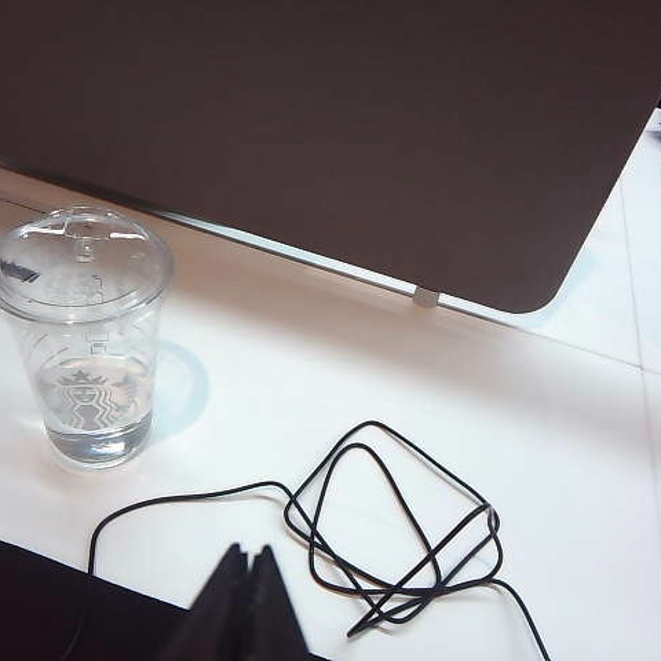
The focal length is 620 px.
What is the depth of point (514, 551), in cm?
40.9
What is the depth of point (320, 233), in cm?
56.2
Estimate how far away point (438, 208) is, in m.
0.51
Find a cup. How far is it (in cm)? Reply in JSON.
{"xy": [79, 278], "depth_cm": 32.7}
